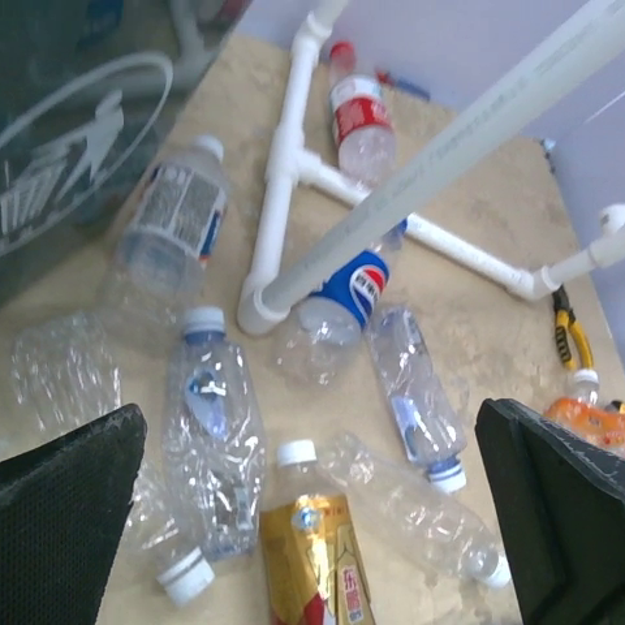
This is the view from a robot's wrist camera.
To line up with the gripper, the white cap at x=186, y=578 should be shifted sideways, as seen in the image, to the right.
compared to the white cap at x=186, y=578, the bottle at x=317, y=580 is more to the right in this shot.
